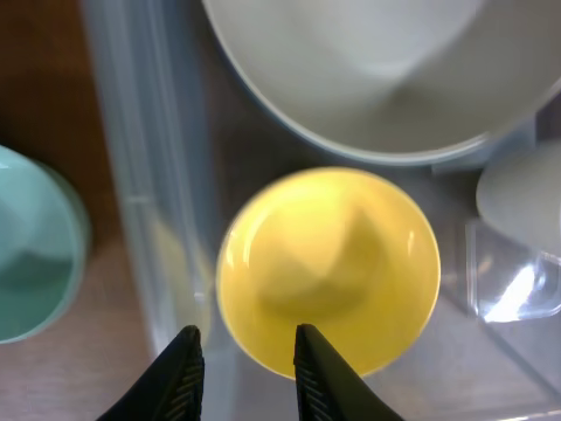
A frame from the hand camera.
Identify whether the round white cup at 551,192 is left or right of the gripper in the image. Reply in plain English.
To line up with the round white cup at 551,192, the gripper must shift right.

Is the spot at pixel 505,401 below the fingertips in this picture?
Yes.

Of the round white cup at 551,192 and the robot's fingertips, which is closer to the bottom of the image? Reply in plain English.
The robot's fingertips are nearer the bottom of the image than the round white cup at 551,192.

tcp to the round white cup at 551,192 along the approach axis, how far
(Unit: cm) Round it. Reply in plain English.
Counting only the direction the gripper points, the round white cup at 551,192 is ahead of the jaw tips by 10 centimeters.

